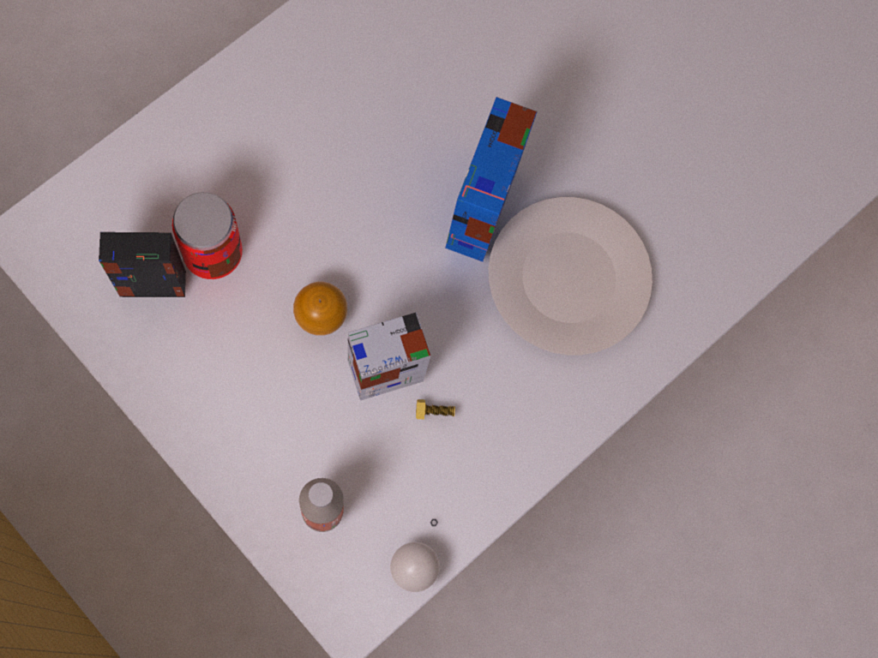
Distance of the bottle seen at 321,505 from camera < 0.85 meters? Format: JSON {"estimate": false}
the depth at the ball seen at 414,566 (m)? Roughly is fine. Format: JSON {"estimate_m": 1.8}
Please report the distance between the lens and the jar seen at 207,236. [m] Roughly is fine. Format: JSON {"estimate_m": 1.8}
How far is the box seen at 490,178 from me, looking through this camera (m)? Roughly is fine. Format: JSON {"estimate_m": 1.8}
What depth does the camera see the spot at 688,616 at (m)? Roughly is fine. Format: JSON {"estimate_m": 2.7}
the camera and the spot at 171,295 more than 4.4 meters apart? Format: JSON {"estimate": false}
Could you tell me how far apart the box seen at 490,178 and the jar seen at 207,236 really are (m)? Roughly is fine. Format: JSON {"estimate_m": 0.4}
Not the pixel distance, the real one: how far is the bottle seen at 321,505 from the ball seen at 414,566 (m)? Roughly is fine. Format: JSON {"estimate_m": 0.2}
